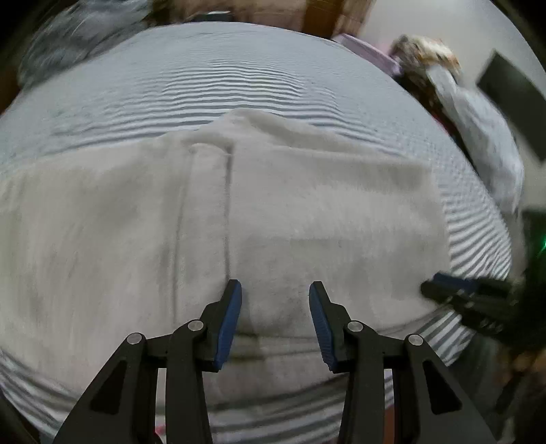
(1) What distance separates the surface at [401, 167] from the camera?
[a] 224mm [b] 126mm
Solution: [a] 224mm
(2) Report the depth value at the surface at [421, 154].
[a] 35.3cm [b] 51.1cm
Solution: [a] 35.3cm
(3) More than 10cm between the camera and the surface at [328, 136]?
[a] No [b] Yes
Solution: [b] Yes
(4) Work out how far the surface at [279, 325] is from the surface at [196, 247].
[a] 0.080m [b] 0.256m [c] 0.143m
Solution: [a] 0.080m
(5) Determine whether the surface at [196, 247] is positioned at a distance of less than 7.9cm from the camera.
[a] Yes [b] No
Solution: [b] No
